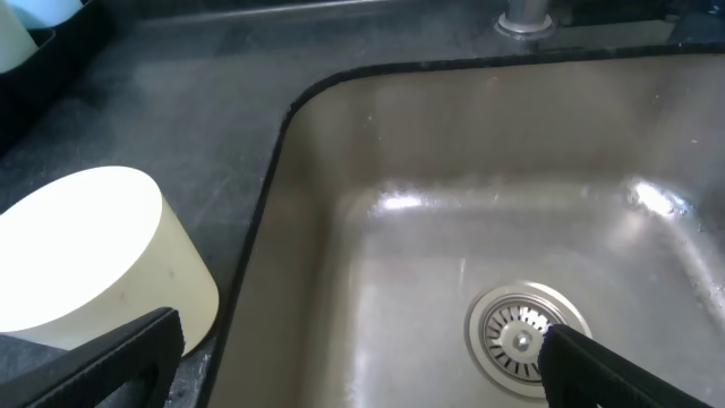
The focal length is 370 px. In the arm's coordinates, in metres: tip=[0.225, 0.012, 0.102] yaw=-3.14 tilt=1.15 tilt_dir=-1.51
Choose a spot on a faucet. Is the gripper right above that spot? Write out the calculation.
Faucet: at (525, 23)
Going straight down, the gripper lands at: (388, 395)
Gap right in the picture ≈ 0.141 m
Gap up in the picture ≈ 0.330 m
Picture right, in the arm's axes = (cos(yaw), sin(yaw)) = (cos(-3.14), sin(-3.14)) = (-1.000, -0.002)
Picture up, in the arm's axes = (-sin(yaw), cos(yaw)) = (0.002, -1.000)
Move = gap right × picture right + gap up × picture up = 0.141 × (-1.000, -0.002) + 0.330 × (0.002, -1.000) = (-0.140, -0.330) m
Goal = tip + move = (0.225, 0.012) + (-0.140, -0.330) = (0.085, -0.318) m
Distance to move = √((-0.140)² + (-0.330)²) = 0.358 m
Lined up (within 0.02 m)? 0.358 ≥ 0.02, so no
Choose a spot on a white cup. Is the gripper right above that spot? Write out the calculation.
White cup: at (102, 262)
Going straight down, the gripper lands at: (388, 395)
Gap right in the picture ≈ -0.101 m
Gap up in the picture ≈ 0.029 m
Picture right, in the arm's axes = (cos(yaw), sin(yaw)) = (cos(-3.14), sin(-3.14)) = (-1.000, -0.002)
Picture up, in the arm's axes = (-sin(yaw), cos(yaw)) = (0.002, -1.000)
Move = gap right × picture right + gap up × picture up = -0.101 × (-1.000, -0.002) + 0.029 × (0.002, -1.000) = (0.101, -0.029) m
Goal = tip + move = (0.225, 0.012) + (0.101, -0.029) = (0.326, -0.017) m
Distance to move = √(0.101² + (-0.029)²) = 0.105 m
Lined up (within 0.02 m)? 0.105 ≥ 0.02, so no
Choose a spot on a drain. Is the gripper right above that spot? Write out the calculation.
Drain: at (517, 311)
Going straight down, the gripper lands at: (388, 395)
Gap right in the picture ≈ 0.122 m
Gap up in the picture ≈ 0.116 m
Picture right, in the arm's axes = (cos(yaw), sin(yaw)) = (cos(-3.14), sin(-3.14)) = (-1.000, -0.002)
Picture up, in the arm's axes = (-sin(yaw), cos(yaw)) = (0.002, -1.000)
Move = gap right × picture right + gap up × picture up = 0.122 × (-1.000, -0.002) + 0.116 × (0.002, -1.000) = (-0.122, -0.116) m
Goal = tip + move = (0.225, 0.012) + (-0.122, -0.116) = (0.103, -0.104) m
Distance to move = √((-0.122)² + (-0.116)²) = 0.168 m
Lined up (within 0.02 m)? 0.168 ≥ 0.02, so no
